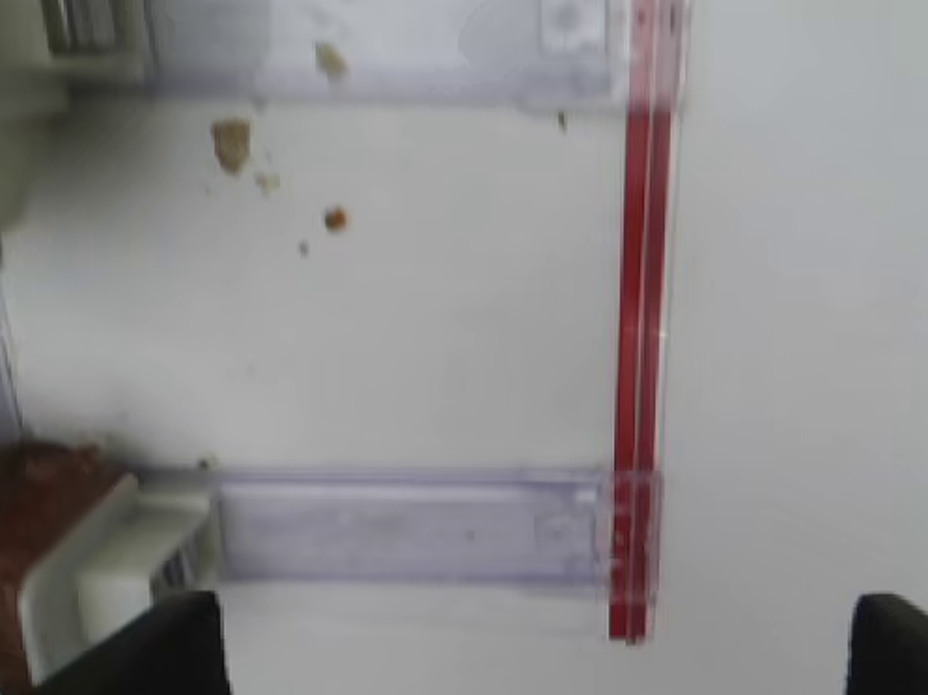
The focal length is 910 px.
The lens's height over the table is 8.5 in.
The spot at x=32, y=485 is 1.6 in above the table.
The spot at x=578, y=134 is 0.0 in above the table.
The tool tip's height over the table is 4.6 in.
